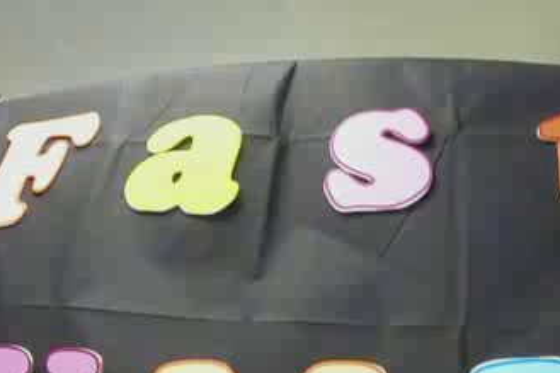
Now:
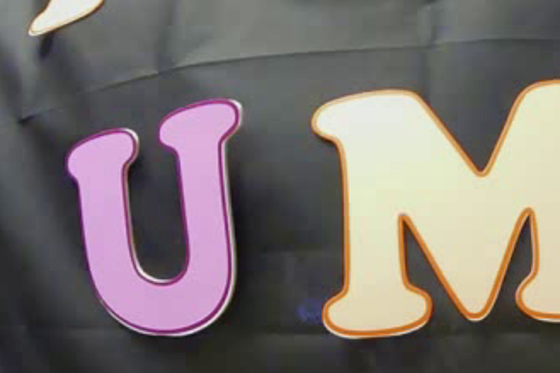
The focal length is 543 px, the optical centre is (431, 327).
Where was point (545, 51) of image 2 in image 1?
[334, 332]
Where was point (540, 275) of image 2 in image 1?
out of view
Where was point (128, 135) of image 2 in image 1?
[25, 355]
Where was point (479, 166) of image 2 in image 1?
out of view
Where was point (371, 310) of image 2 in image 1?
out of view
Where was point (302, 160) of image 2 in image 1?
out of view
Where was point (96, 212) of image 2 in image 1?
out of view
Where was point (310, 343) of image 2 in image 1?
out of view
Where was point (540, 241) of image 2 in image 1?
out of view
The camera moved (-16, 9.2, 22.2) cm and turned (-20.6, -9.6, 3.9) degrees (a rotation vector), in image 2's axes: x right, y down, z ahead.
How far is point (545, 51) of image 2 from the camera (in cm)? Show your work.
Same point in image 1: (334, 332)
Lens distortion: too large to triangulate
Depth by eye: about 55.4 cm
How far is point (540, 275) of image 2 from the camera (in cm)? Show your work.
Same point in image 1: out of view, so can't triangulate
Depth by eye: about 57.6 cm
